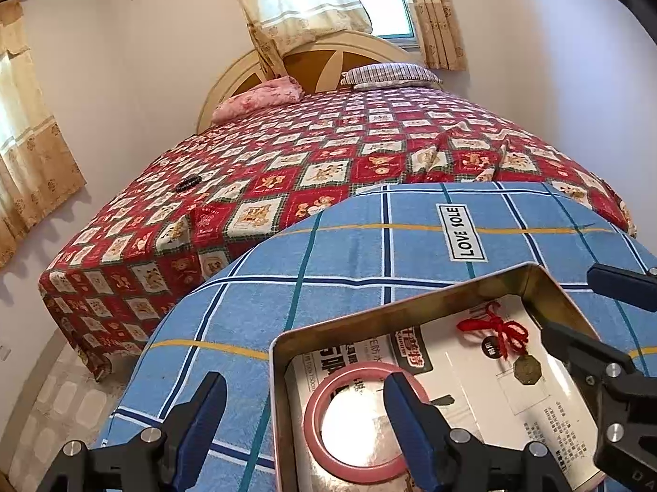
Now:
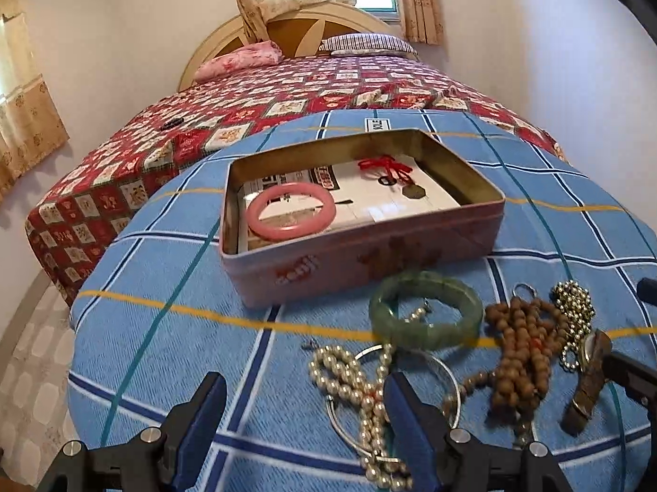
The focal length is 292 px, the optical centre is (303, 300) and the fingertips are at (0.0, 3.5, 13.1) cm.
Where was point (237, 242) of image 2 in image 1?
[296, 476]
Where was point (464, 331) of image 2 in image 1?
out of view
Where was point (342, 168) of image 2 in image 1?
[433, 327]
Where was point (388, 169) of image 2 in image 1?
[497, 333]
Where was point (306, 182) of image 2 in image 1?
[385, 361]
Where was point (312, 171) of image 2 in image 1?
[393, 336]
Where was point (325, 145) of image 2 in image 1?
[413, 301]
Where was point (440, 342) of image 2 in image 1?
out of view
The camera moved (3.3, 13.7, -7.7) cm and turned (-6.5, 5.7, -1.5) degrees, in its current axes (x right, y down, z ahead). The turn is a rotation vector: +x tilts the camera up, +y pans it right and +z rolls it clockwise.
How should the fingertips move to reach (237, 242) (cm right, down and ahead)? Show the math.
Match in image 1: (296, 476)
Lens distortion: too large to triangulate
Depth ≈ 23.7 cm
Right of the camera ≈ -5.5 cm
Down from the camera ≈ -4.9 cm
Offset = (right, down, depth) - fingertips = (-5.5, -4.9, 23.7) - (0.0, 3.5, 13.1) = (-5.5, -8.4, 10.6) cm
If I closed now, would that point be between the fingertips? no
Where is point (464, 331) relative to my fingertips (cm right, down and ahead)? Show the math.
Match in image 1: out of view, so can't triangulate
Depth ≈ 14.0 cm
Right of the camera ≈ 8.7 cm
Down from the camera ≈ 1.6 cm
Offset = (right, down, depth) - fingertips = (8.7, 1.6, 14.0) - (0.0, 3.5, 13.1) = (8.7, -1.9, 0.9) cm
If I closed now, would that point be between the fingertips? no
